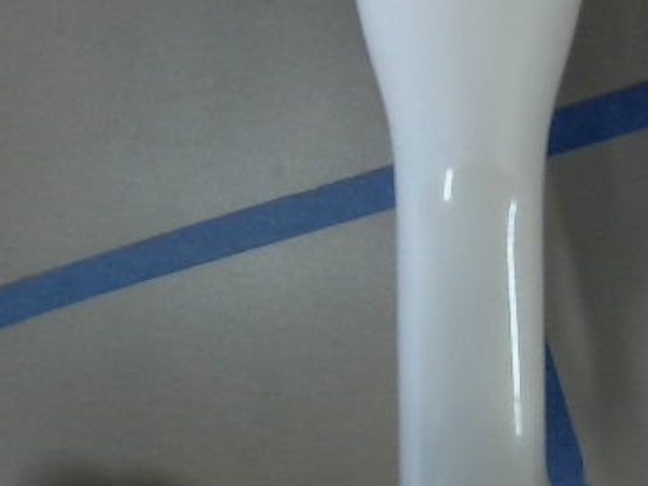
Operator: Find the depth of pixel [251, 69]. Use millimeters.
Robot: 182
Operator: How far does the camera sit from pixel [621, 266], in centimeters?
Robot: 18.6
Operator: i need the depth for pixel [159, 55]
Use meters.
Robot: 0.184
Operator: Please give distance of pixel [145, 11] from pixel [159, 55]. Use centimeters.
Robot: 0.9
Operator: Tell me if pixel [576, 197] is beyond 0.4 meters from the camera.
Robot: No
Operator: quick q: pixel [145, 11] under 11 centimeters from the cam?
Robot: No
